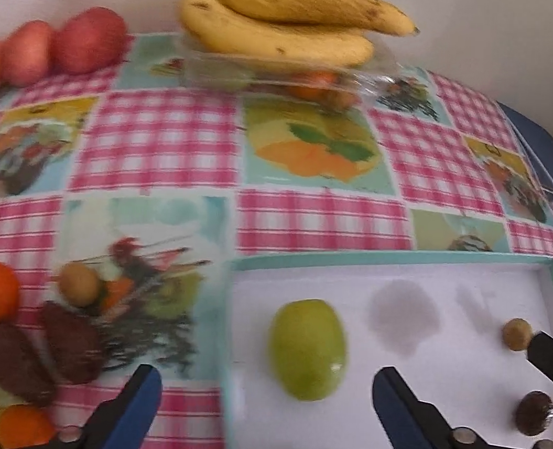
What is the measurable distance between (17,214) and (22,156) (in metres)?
0.060

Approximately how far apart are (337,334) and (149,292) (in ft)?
0.356

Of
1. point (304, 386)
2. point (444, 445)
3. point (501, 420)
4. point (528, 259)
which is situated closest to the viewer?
point (444, 445)

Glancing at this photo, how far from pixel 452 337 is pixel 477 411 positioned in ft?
0.193

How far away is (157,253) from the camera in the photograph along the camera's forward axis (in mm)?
186

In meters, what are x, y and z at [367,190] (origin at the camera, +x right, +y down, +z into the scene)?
(0.066, -0.026, 0.230)

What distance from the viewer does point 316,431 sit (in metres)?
0.147

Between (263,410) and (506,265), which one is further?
(506,265)

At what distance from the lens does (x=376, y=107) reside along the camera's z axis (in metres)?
0.305

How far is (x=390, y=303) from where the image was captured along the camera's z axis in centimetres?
19.2

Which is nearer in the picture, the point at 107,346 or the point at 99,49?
the point at 107,346

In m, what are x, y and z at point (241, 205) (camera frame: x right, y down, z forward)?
(-0.022, -0.012, 0.208)

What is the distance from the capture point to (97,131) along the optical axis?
0.740 feet

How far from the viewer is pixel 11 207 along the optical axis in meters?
0.182

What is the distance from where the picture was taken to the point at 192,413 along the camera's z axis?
144 millimetres

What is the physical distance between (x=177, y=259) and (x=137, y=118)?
13.4cm

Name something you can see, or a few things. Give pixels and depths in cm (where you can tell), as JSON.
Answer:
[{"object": "clear plastic box", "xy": [285, 79]}, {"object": "pink-checked cloth", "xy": [159, 137], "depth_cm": 22.8}]

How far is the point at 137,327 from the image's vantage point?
6.41 inches
